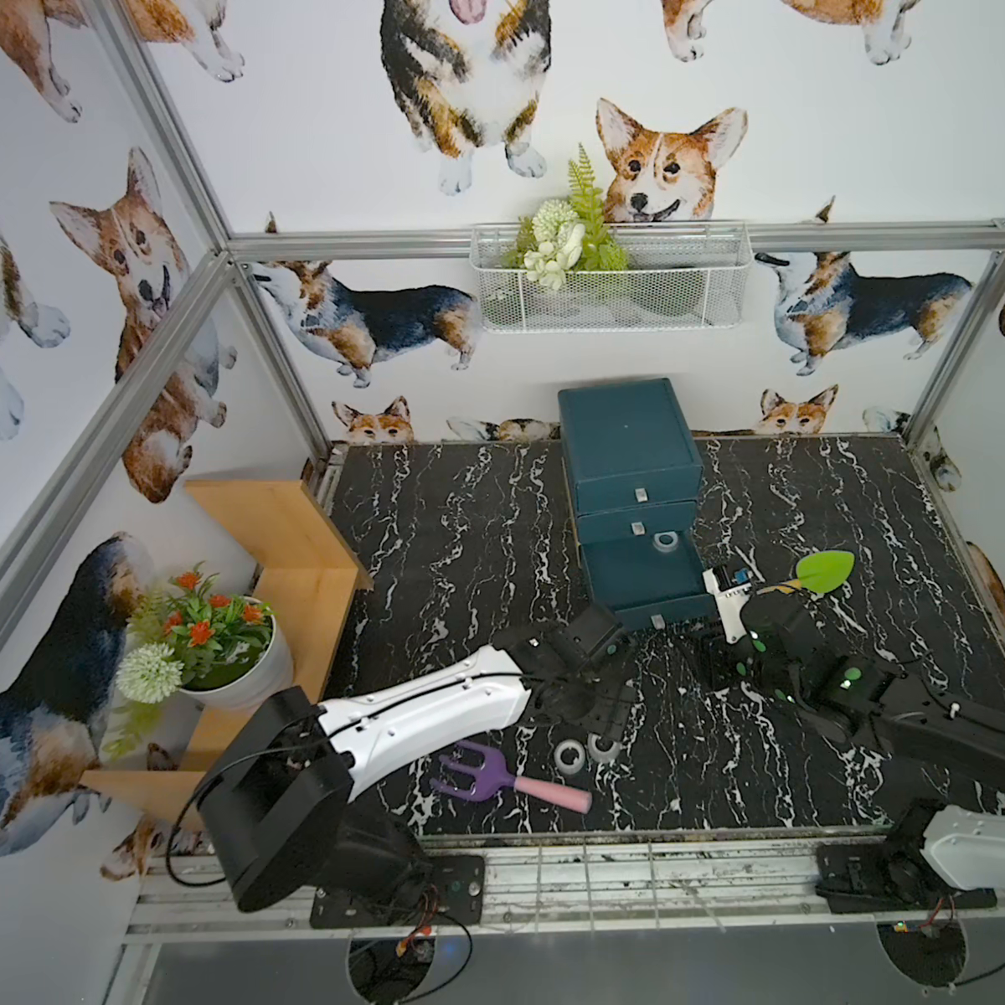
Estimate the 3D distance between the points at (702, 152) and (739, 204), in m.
0.099
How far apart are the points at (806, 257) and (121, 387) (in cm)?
96.3
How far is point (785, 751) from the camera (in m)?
0.856
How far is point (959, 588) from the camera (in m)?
1.029
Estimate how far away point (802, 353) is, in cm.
114.6
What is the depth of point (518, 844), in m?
0.805
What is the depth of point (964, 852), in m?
0.604
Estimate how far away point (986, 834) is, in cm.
59.4
